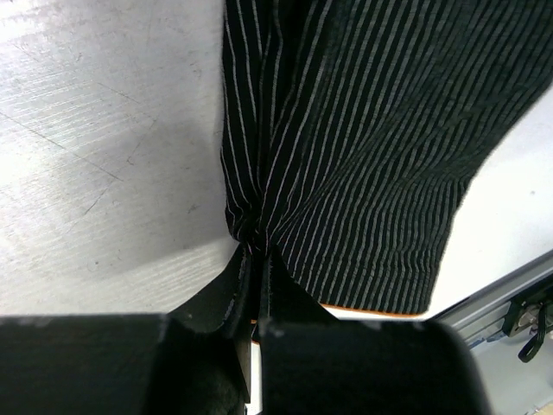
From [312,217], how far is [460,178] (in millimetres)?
99

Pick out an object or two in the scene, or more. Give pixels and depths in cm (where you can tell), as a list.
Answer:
- thin orange-brown band [385,314]
- underwear [363,130]: 15.5 cm

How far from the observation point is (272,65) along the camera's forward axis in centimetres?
12.5

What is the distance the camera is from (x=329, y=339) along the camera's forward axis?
3.3cm

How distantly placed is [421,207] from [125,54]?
6.54 inches

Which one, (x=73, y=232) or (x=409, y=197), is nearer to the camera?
(x=73, y=232)

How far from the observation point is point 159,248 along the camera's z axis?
0.15m

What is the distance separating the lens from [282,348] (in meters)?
0.03

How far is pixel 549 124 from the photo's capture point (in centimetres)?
22.1

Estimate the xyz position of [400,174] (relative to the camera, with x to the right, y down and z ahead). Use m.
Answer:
(0.065, -0.019, 0.176)

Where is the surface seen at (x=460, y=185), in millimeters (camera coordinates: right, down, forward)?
(113, -16, 204)

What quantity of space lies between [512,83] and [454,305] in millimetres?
208

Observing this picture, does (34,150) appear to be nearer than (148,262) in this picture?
Yes

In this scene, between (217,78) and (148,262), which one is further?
(148,262)

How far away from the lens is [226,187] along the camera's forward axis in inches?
5.71

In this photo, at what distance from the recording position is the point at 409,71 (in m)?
0.15

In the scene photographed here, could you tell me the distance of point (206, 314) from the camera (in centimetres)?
7.6

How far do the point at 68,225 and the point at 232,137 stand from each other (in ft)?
0.23
